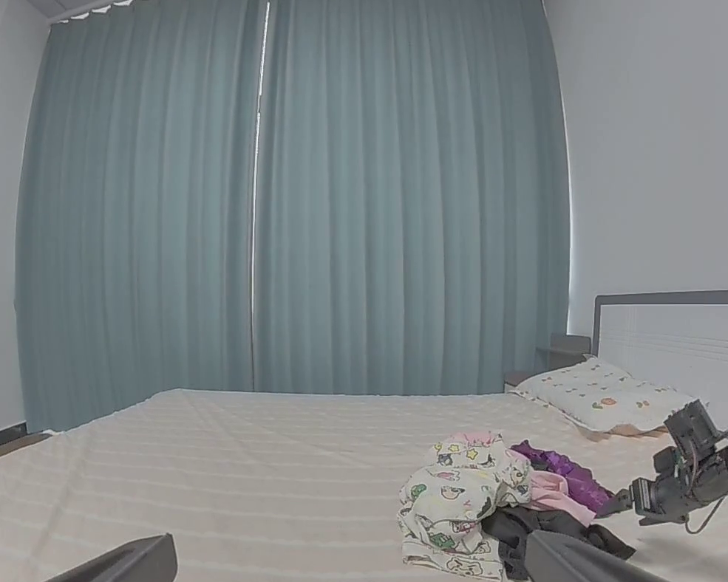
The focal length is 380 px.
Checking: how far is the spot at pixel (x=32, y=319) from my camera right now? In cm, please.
194.1 cm.
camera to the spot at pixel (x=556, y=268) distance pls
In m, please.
2.018 m.
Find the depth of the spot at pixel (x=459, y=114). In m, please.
2.035 m.
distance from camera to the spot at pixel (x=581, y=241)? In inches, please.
74.2 in.
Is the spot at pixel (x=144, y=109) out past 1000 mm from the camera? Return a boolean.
True
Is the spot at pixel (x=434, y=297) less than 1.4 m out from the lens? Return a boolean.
False
